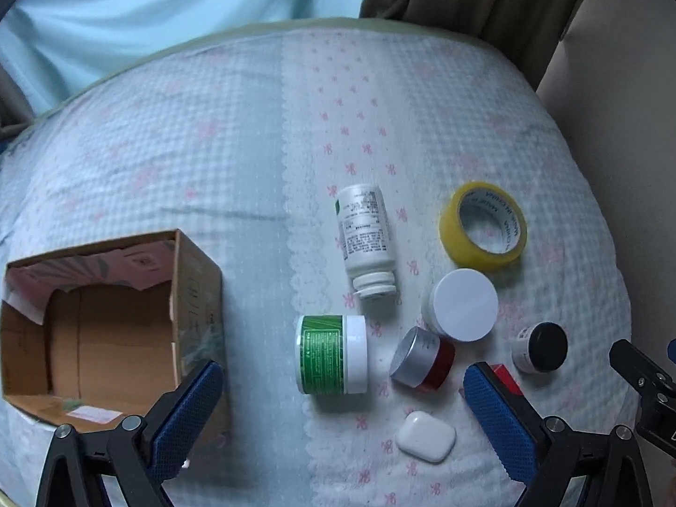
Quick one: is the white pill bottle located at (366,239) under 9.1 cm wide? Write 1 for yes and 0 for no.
1
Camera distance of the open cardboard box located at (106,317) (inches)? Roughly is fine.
9 in
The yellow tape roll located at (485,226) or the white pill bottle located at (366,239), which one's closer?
The white pill bottle
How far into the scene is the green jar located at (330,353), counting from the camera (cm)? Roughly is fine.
20 cm
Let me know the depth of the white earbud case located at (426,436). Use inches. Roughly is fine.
9 in
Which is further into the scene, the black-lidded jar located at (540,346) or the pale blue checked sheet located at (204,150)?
The pale blue checked sheet
